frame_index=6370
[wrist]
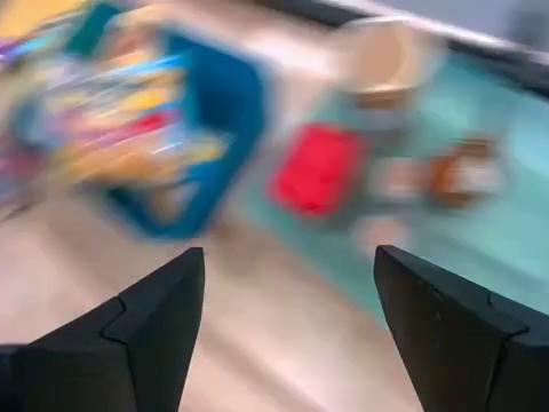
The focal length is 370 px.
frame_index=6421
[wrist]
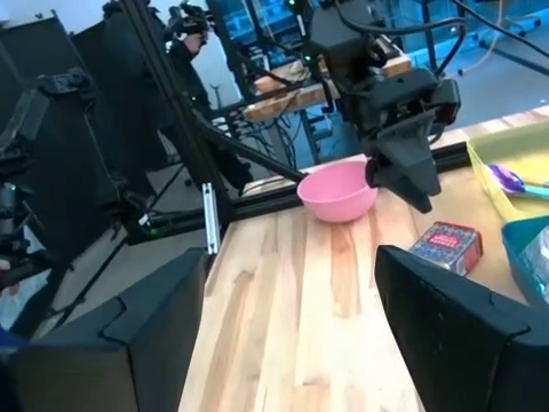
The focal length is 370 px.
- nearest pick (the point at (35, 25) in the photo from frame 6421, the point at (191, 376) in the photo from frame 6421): point at (191, 376) in the photo from frame 6421
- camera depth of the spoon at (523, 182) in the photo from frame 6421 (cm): 59
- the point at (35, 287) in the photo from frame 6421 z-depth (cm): 240
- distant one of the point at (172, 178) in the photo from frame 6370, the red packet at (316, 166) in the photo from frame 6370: point at (172, 178) in the photo from frame 6370
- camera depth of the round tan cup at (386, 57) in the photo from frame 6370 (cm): 24
